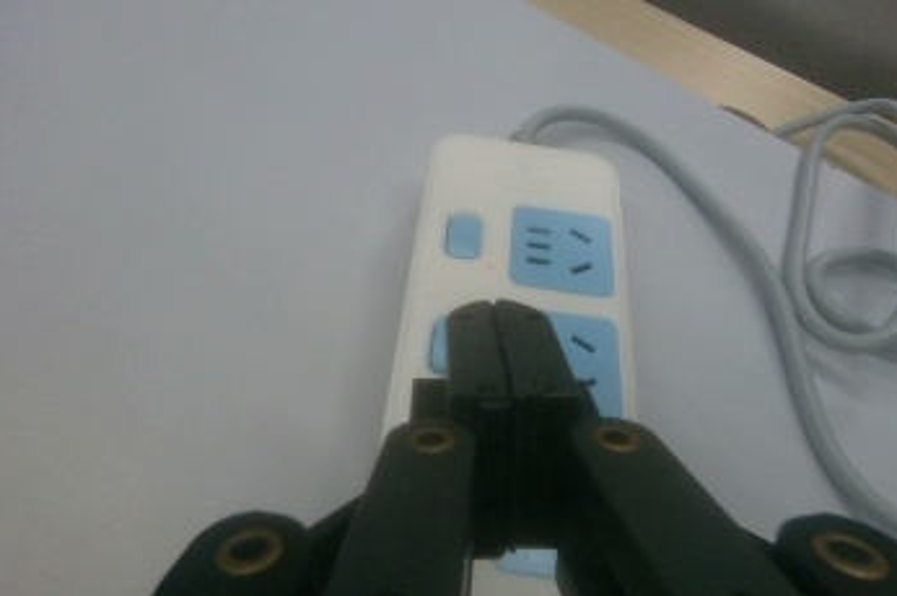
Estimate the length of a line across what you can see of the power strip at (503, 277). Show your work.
Physical size ≈ 7.1 cm
Edge pixels: (409, 284), (624, 270)
Size in the image = √((624 − 409)² + (284 − 270)²) = 215 px
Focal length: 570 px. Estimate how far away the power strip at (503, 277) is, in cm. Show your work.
Depth = focal length × physical size / size in the image = 570 × 7.1 / 215 = 18.8 cm
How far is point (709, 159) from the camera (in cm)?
26.7
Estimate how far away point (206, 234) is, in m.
0.216
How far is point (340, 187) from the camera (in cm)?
23.5
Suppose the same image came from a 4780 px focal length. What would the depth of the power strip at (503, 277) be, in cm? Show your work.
Depth = focal length × physical size / size in the image = 4780 × 7.1 / 215 = 157.9 cm
